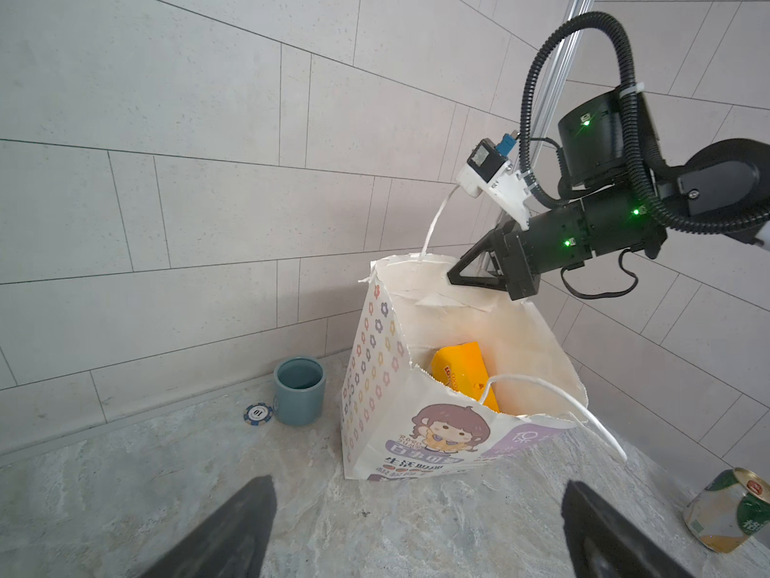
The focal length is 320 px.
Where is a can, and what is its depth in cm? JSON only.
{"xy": [730, 511], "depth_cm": 46.3}
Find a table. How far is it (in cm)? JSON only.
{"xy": [121, 499], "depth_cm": 37.2}
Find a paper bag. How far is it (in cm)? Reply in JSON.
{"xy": [422, 451], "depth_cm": 36.3}
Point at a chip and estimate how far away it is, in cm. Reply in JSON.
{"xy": [259, 413], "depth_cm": 50.4}
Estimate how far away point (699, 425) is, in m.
0.623
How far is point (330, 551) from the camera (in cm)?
37.9
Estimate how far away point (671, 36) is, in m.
0.573
